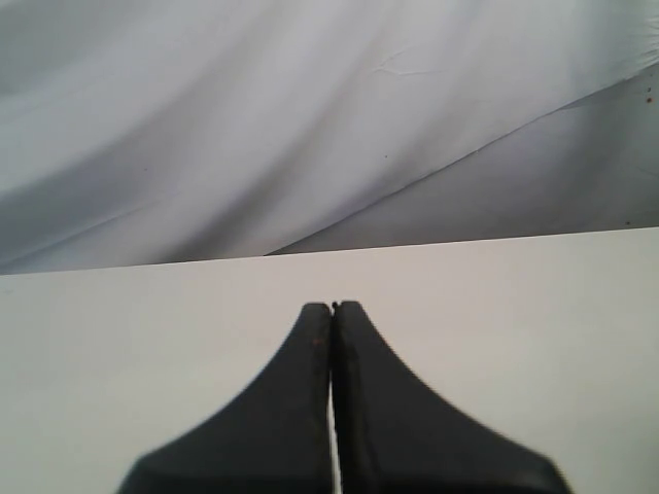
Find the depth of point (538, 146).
97.4 cm

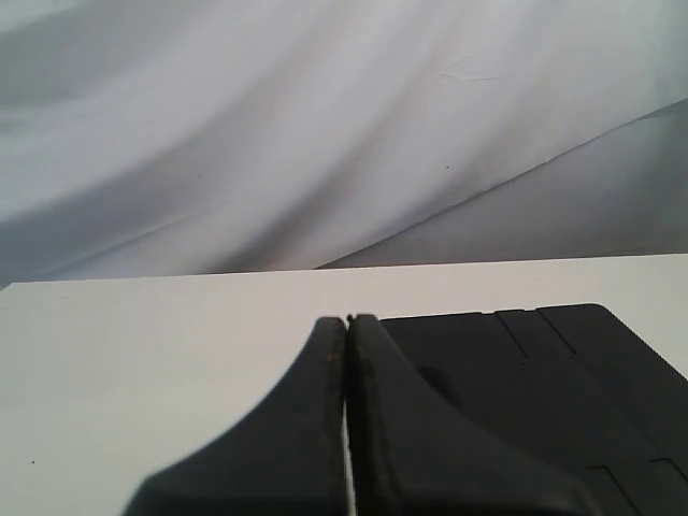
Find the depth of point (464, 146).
91.5 cm

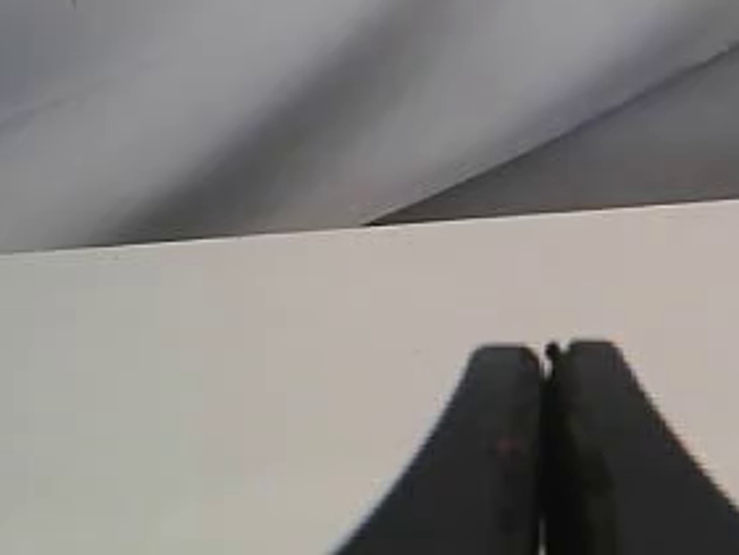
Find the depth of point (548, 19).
91.4 cm

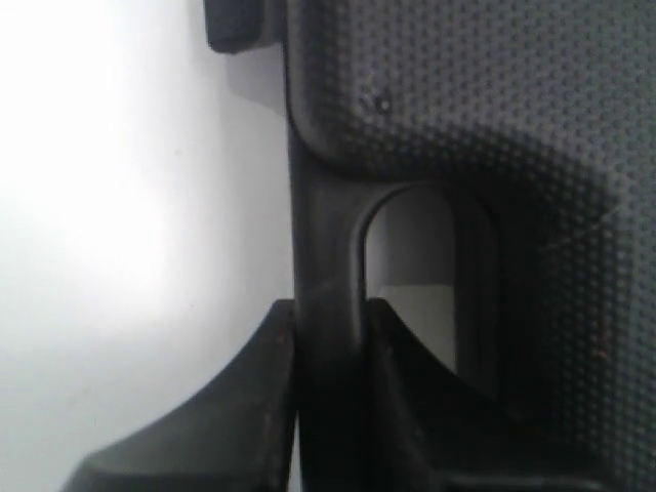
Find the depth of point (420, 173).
8.0 cm

